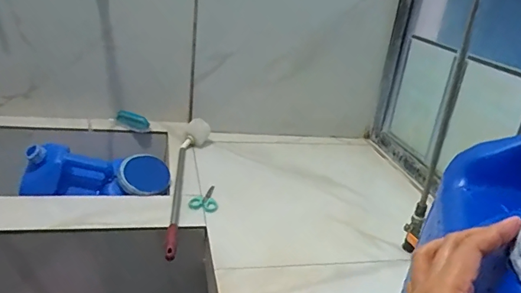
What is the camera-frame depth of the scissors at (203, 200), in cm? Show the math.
Edges: (188, 204), (217, 204)
Actual size parallel to the image plane ≈ 7.2 cm
Apparent size = 217 - 188 = 29 px
Focal length ≈ 430 px
Distance = focal length * actual size / apparent size = 430 * 7.2 / 29 = 106.8 cm
